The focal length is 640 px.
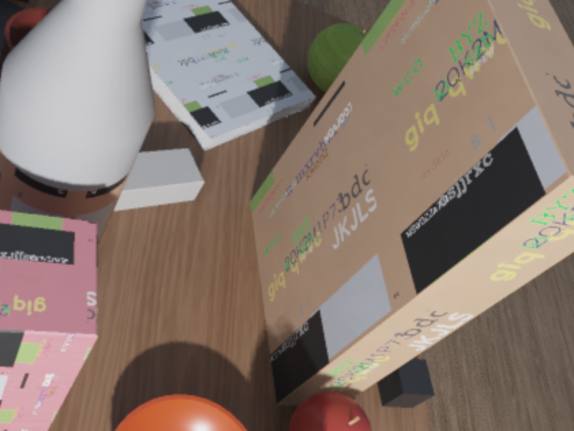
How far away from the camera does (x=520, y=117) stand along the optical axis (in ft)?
1.016

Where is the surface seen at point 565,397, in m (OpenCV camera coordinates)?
(0.733, 0.481, 1.714)

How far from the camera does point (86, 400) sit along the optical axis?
42.1 cm

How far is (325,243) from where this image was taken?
17.91 inches

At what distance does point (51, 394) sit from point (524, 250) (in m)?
0.250

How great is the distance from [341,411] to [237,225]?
19.5 cm

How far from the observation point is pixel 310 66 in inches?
27.93

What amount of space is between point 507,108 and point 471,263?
79 millimetres

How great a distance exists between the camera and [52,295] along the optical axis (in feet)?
0.894

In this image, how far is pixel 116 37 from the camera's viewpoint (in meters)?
0.283

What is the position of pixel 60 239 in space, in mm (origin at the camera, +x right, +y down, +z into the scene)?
(-103, 11, 290)

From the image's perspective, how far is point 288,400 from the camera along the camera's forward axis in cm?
47.7

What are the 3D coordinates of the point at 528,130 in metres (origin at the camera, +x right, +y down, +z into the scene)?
(0.111, -0.039, 0.304)

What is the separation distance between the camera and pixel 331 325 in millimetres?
430

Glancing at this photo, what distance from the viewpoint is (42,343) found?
269 mm
